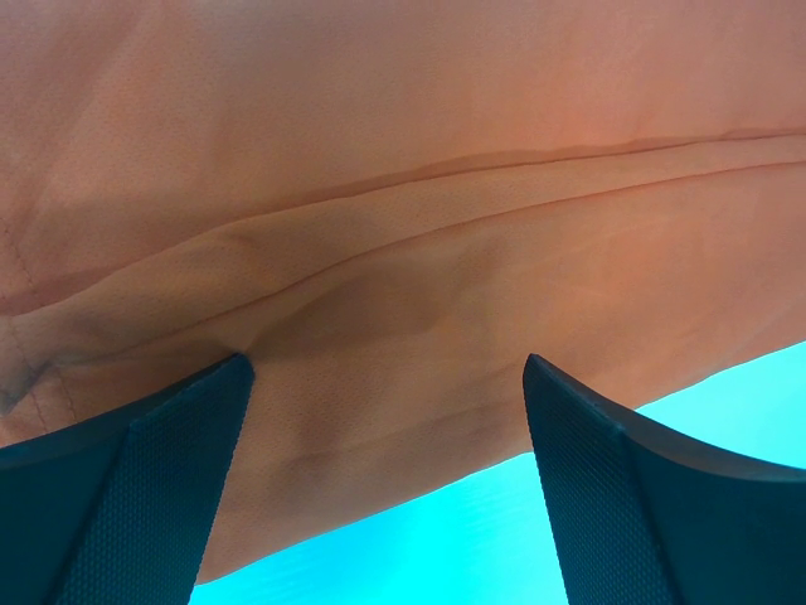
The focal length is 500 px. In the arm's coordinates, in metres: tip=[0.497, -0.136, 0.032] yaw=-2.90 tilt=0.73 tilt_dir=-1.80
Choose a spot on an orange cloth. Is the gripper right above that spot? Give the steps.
Orange cloth: pixel (391, 201)
Where the gripper would land: (370, 350)
Error right in the picture ≈ 0.006 m
Error up in the picture ≈ 0.047 m
Picture right, in the arm's axes = (cos(yaw), sin(yaw)) = (cos(-2.90), sin(-2.90)) = (-0.971, -0.239)
Picture up, in the arm's axes = (-sin(yaw), cos(yaw)) = (0.239, -0.971)
Move = error right × picture right + error up × picture up = 0.006 × (-0.971, -0.239) + 0.047 × (0.239, -0.971) = (0.005, -0.047) m
New position = tip + move = (0.497, -0.136) + (0.005, -0.047) = (0.502, -0.183) m
Length of the move = √(0.005² + (-0.047)²) = 0.047 m
Lined up (within 0.02 m)? 0.047 ≥ 0.02, so no
